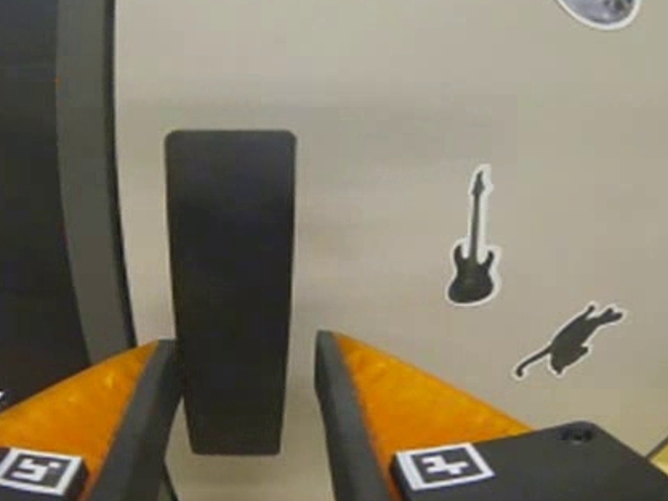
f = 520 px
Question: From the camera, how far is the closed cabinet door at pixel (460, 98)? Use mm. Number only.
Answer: 172

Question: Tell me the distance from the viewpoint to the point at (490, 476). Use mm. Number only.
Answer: 77

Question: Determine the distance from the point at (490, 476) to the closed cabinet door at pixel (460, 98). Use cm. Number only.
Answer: 14.0

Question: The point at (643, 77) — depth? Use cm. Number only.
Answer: 18.1

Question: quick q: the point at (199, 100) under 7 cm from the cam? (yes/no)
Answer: No.

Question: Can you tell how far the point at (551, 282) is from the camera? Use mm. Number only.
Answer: 210

